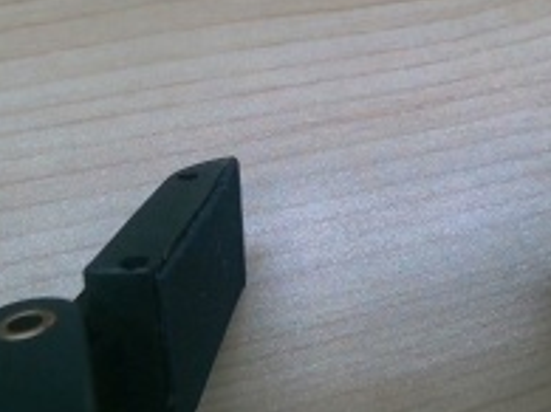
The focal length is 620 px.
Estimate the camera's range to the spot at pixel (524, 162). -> 12.1 cm
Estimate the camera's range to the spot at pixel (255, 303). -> 11.3 cm
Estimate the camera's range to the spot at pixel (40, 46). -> 14.0 cm
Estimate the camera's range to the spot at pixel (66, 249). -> 11.9 cm
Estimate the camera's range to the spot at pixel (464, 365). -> 10.5 cm
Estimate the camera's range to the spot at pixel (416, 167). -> 12.2 cm
